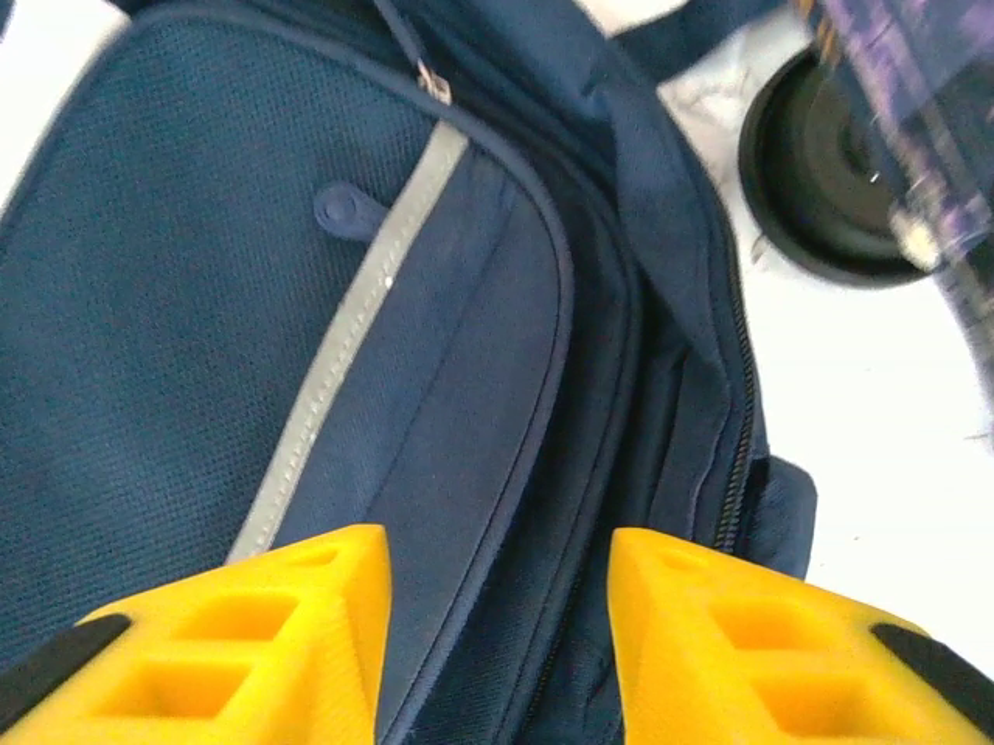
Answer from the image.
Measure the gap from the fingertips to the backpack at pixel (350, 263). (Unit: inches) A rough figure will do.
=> 3
